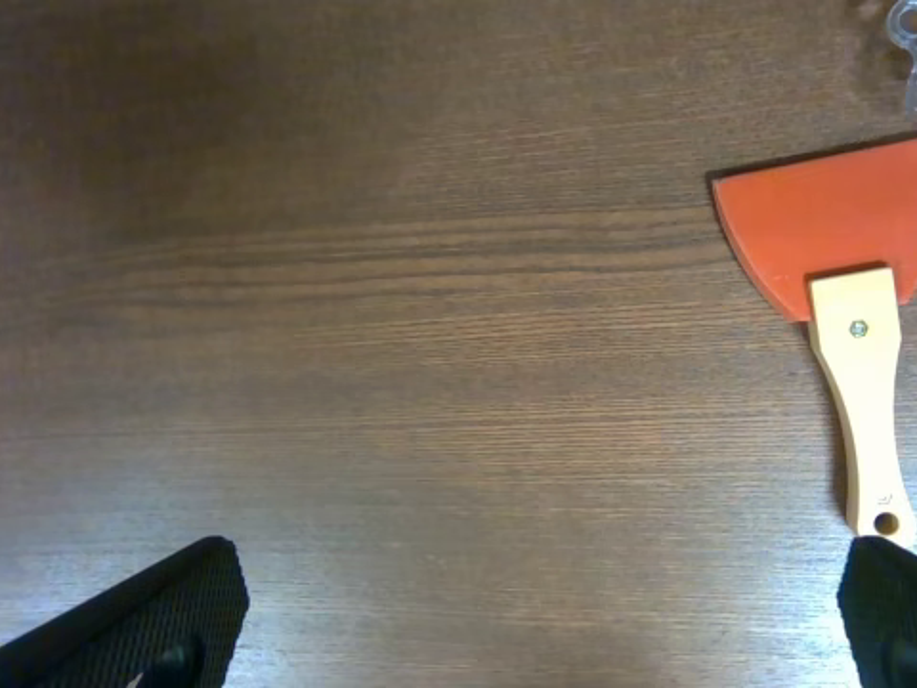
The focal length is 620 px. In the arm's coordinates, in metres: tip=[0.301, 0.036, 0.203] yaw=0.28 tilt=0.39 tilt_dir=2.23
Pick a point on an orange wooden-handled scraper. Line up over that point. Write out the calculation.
Orange wooden-handled scraper: pixel (851, 287)
Going straight down, the gripper lands at: (600, 383)
Error right in the image ≈ 0.110 m
Error up in the image ≈ 0.046 m
Image right, in the arm's axes = (cos(yaw), sin(yaw)) = (cos(0.28), sin(0.28)) = (0.961, 0.276)
Image up, in the arm's axes = (-sin(yaw), cos(yaw)) = (-0.276, 0.961)
Move = error right × image right + error up × image up = 0.110 × (0.961, 0.276) + 0.046 × (-0.276, 0.961) = (0.093, 0.075) m
New position = tip + move = (0.301, 0.036) + (0.093, 0.075) = (0.394, 0.111) m
Length of the move = √(0.093² + 0.075²) = 0.119 m
Lined up before the move (within 0.02 m)? 0.119 ≥ 0.02, so no
